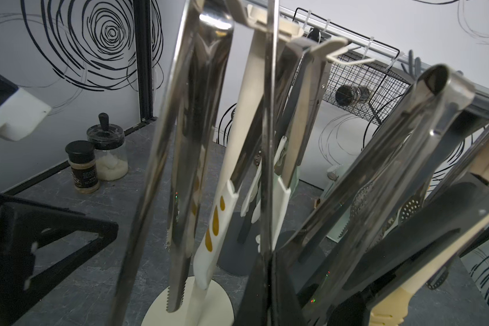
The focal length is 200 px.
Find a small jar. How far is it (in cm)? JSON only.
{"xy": [79, 149], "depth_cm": 37.1}
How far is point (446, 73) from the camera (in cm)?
9.1
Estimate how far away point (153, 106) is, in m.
0.726
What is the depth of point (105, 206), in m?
0.409
